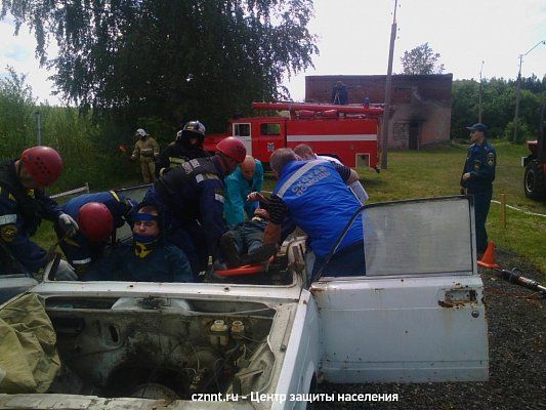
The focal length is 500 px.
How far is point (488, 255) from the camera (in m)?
6.215
